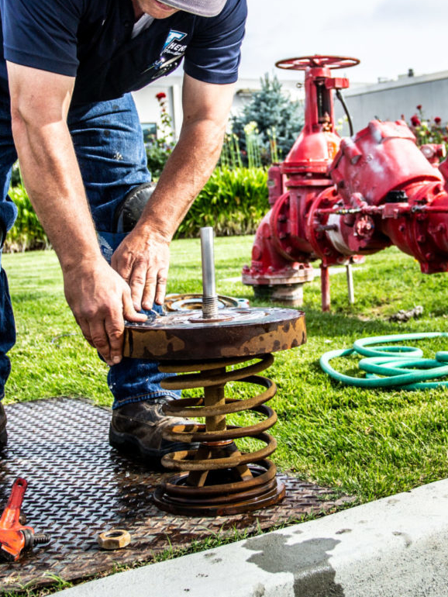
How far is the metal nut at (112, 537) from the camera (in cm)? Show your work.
Edges: (97, 542), (131, 536)
True span ≈ 7.2 cm
Apparent span = √((131 - 97)² + (542 - 536)²) = 35 px
Focal length ≈ 900 px
Depth = focal length · true span / apparent span = 900 · 7.2 / 35 = 185.1 cm
